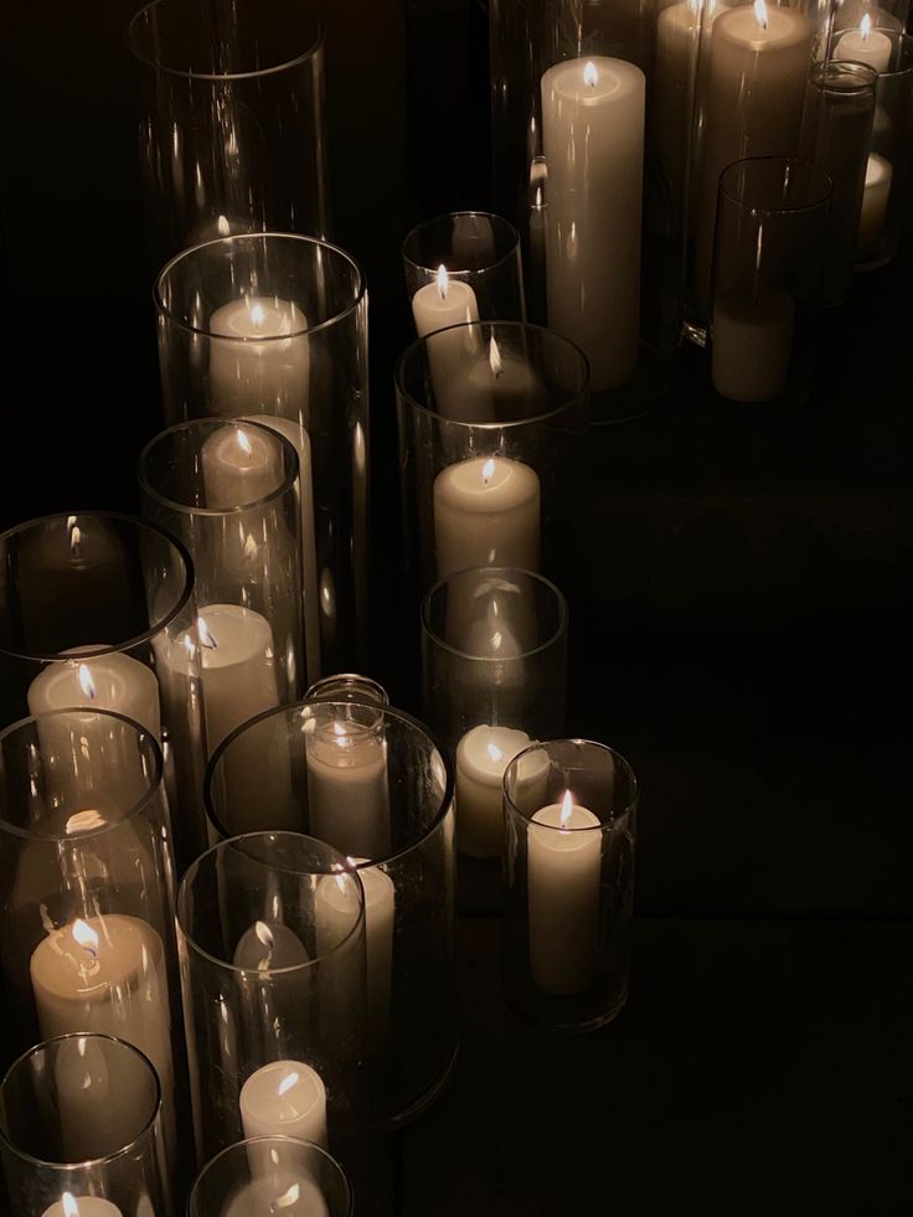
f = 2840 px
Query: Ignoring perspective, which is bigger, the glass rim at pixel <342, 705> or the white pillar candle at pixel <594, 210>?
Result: The white pillar candle wins.
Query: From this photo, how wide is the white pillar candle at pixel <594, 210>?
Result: 7 cm or so.
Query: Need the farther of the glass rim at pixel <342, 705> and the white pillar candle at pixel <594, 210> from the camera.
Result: I think the white pillar candle.
